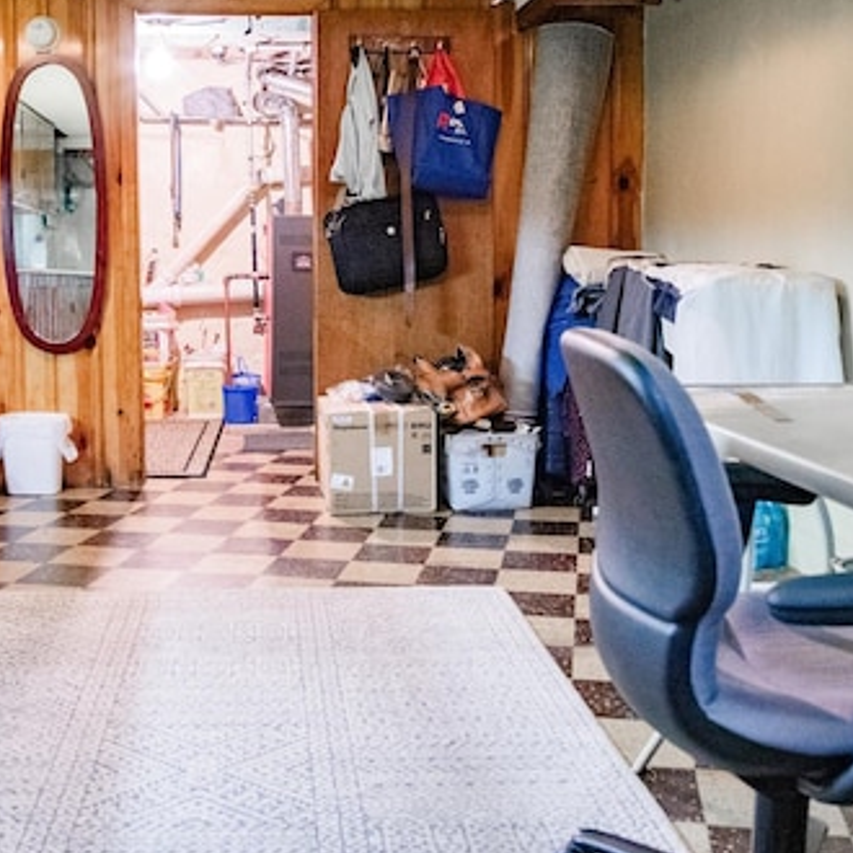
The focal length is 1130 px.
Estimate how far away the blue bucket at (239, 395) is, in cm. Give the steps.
Endpoints: (242, 372), (242, 424)
Actual size: about 33.7 cm
Size in pixels = 424 - 372 = 52 px
Distance from the camera = focal length * actual size / size in pixels = 1130 * 33.7 / 52 = 732.3 cm
